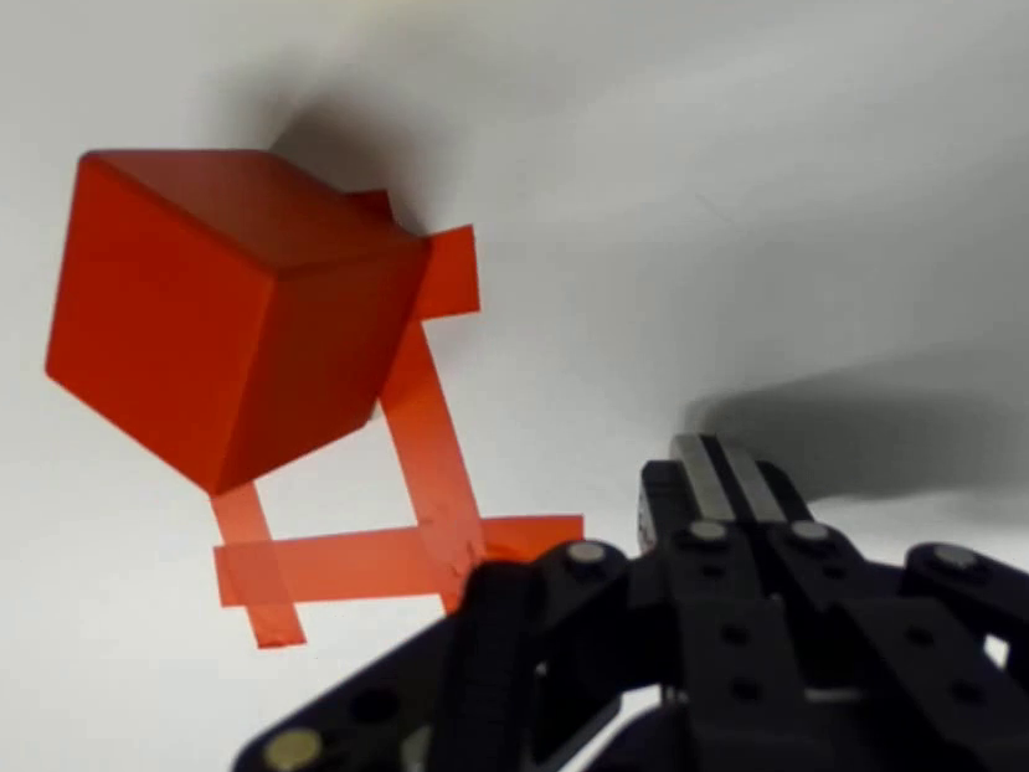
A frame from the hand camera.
Compute the depth of the red block in camera coordinates. (in meters) Roughly is fine.
Answer:
Along the camera's viewing axis, the red block is 0.14 m out.
width check, the red block vs 0.04 m: is it wider
Answer:
yes
